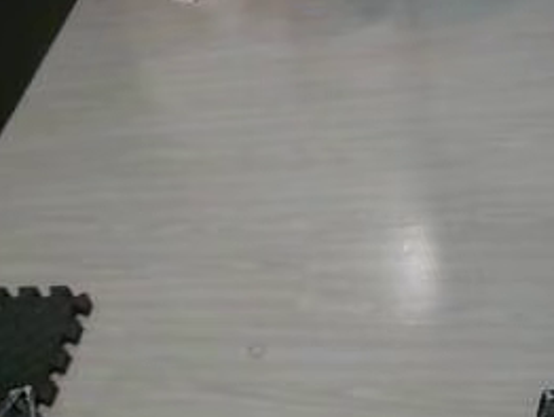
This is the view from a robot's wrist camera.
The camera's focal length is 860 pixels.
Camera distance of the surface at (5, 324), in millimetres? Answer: Approximately 1208 mm.
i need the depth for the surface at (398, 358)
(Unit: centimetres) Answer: Approximately 101.5 cm.
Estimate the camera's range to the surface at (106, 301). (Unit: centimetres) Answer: Approximately 118.8 cm.
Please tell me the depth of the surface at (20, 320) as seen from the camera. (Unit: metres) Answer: Approximately 1.207 m.
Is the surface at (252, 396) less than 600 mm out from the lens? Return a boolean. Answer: False
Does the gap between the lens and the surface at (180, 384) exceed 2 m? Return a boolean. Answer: False
